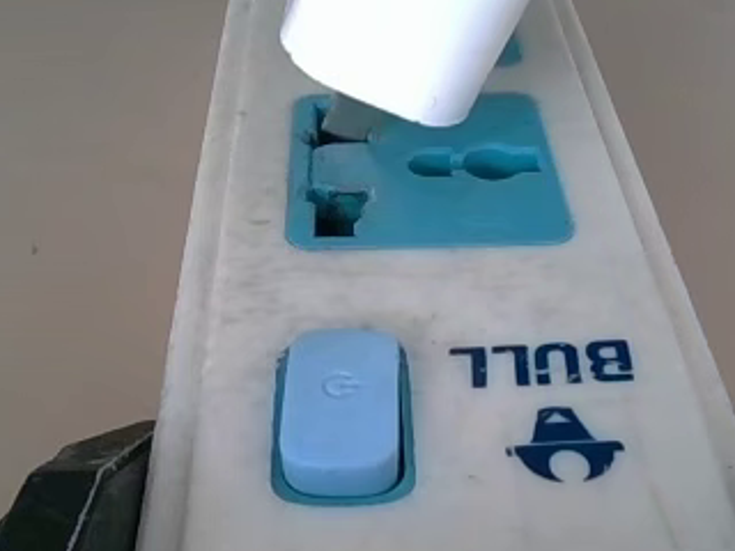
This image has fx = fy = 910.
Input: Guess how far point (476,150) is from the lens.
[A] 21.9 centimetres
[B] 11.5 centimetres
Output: [B]
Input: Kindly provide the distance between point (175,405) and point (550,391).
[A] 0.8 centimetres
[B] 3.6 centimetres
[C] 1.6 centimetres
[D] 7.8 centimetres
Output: [B]
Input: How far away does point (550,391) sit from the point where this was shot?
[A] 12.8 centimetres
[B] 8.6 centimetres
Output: [B]
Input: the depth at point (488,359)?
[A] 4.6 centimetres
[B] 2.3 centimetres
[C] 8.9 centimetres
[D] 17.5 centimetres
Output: [C]
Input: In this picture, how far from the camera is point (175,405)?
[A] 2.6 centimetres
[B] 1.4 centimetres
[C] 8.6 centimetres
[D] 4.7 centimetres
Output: [C]
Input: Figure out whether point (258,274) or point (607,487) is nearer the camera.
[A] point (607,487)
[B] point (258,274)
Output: [A]
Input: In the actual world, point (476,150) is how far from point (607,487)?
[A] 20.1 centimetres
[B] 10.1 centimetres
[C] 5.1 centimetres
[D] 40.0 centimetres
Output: [C]
